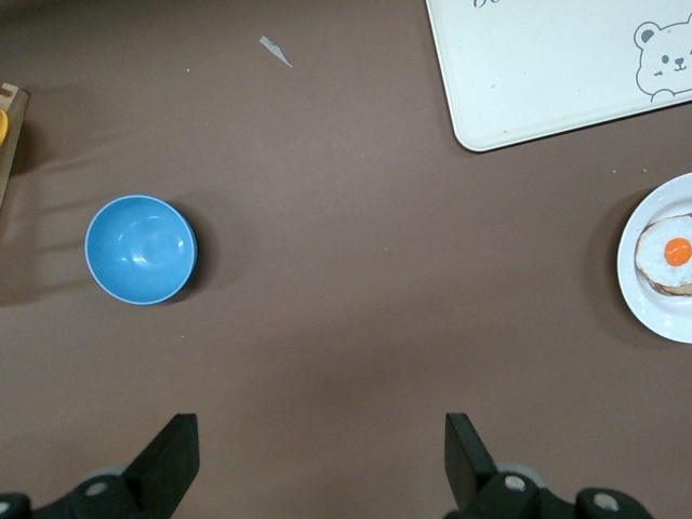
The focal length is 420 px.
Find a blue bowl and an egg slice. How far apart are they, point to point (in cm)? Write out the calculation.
Blue bowl: at (141, 245), depth ≈ 54.9 cm
Egg slice: at (664, 245), depth ≈ 52.8 cm
Offset in the image plane ≈ 67.5 cm
Depth offset = 54.9 − 52.8 = 2.1 cm
Distance = √(offset in the image plane² + depth offset²) = √(67.5² + 2.1²) = 67.5 cm
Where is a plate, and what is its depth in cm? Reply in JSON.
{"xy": [664, 314], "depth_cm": 54.7}
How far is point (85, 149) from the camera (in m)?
0.548
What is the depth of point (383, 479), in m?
0.590
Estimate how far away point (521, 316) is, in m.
0.567
